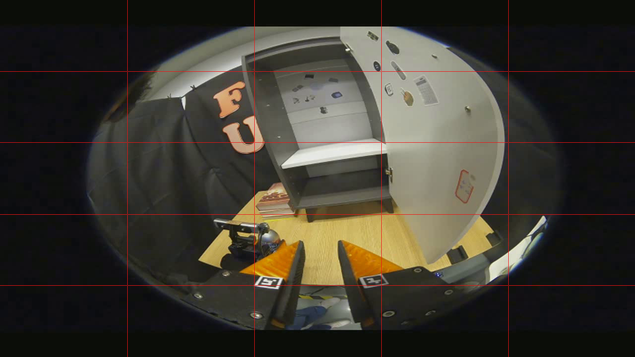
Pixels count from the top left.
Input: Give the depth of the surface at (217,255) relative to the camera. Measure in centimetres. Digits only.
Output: 60.0
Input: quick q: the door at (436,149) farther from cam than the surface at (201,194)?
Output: No
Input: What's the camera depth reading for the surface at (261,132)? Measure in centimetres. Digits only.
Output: 46.9
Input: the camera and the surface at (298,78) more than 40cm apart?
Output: Yes
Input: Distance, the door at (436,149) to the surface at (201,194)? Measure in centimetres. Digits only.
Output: 147.7
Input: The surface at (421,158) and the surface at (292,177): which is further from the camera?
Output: surface at (292,177)
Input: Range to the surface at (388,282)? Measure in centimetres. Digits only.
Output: 6.2
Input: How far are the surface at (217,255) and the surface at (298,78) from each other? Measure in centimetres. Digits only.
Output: 110.7
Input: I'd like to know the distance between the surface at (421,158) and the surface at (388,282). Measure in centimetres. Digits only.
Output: 28.2
